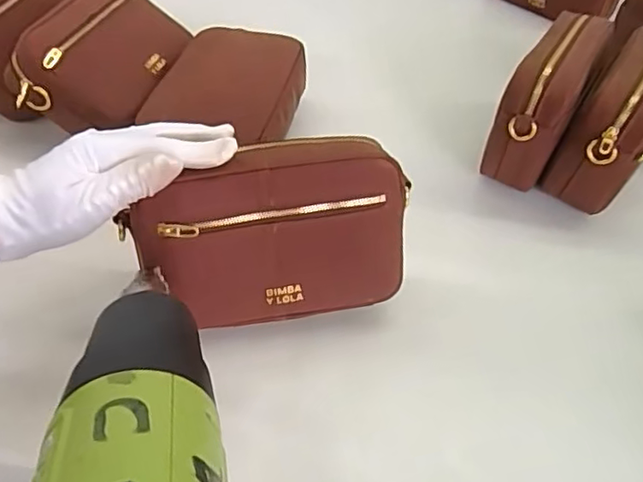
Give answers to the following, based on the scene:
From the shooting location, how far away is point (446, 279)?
0.49 metres

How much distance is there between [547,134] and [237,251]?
0.30 metres

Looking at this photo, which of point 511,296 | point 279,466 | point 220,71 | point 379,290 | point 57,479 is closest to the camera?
point 57,479

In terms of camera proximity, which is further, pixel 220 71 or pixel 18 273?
pixel 220 71

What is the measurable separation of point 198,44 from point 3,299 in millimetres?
328

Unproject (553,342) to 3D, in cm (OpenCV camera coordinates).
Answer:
(18.6, 8.1, 46.0)

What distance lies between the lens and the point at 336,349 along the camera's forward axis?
1.440 ft

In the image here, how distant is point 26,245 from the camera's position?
0.35m

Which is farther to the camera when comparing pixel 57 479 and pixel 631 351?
pixel 631 351

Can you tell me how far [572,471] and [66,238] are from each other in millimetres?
367

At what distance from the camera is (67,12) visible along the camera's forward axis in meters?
0.55

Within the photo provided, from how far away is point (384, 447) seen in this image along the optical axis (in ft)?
1.29

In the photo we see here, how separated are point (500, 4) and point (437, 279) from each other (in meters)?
0.58

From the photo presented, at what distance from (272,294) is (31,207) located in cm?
16.9

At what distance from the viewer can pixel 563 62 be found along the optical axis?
499 mm

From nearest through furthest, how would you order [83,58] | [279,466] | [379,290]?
1. [279,466]
2. [379,290]
3. [83,58]

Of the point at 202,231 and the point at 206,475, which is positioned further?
the point at 202,231

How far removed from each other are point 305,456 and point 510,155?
1.085 feet

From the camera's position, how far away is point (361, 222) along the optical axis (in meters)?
0.41

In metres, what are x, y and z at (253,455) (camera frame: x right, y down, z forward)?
(-0.045, 0.142, 0.380)

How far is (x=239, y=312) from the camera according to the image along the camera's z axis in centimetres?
42.7

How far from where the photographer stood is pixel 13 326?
43.2 centimetres

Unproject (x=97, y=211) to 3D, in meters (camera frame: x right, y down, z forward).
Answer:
(-0.136, -0.018, 0.349)
